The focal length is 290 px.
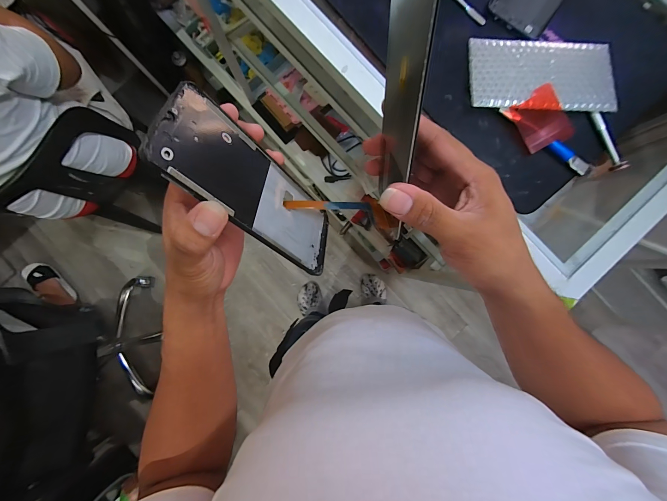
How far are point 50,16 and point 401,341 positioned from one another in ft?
4.16

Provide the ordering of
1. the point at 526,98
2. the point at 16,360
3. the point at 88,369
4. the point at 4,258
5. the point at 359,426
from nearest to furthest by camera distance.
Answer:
1. the point at 359,426
2. the point at 526,98
3. the point at 16,360
4. the point at 88,369
5. the point at 4,258

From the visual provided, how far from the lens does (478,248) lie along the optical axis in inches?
7.44

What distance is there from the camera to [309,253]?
25.4cm

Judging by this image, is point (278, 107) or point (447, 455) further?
point (278, 107)

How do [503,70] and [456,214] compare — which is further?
[503,70]

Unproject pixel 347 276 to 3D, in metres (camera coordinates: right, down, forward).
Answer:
(0.064, 0.125, 1.372)

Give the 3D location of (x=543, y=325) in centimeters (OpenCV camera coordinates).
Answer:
(17.3, 6.2, 23.7)

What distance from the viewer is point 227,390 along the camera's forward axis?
32.3cm

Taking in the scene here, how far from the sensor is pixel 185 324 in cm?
26.4

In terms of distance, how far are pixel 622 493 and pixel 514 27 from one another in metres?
0.45

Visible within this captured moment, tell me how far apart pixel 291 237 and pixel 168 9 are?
134.0 centimetres

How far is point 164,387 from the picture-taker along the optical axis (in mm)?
288

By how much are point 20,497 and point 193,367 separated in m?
0.97

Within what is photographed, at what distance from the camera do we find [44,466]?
0.79 metres

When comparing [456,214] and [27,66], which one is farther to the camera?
[27,66]

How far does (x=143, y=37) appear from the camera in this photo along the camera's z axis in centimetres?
105.2

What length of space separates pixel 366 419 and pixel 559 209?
558mm

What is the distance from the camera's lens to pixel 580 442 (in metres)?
0.19

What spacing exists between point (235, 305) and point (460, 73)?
52.06 inches

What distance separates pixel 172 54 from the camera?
1160mm

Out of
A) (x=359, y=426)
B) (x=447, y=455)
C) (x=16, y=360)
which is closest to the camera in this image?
(x=447, y=455)

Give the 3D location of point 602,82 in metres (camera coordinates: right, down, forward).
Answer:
(0.308, -0.192, 0.330)
